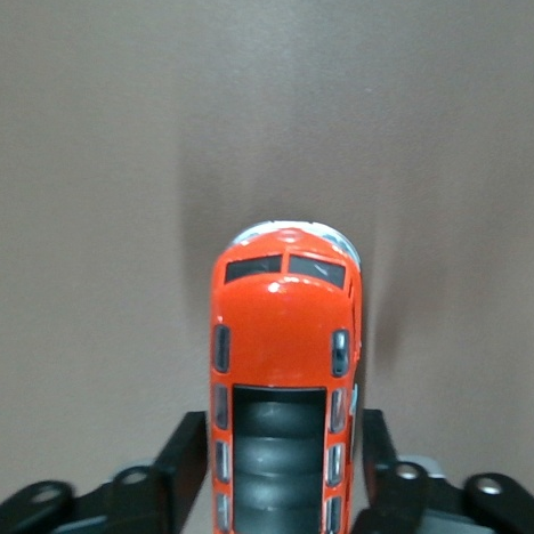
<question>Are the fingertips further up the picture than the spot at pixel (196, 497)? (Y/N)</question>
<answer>Y</answer>
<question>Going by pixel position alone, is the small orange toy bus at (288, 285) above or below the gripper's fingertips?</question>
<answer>above</answer>
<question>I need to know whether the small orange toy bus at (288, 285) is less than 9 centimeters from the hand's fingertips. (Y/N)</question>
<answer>Y</answer>
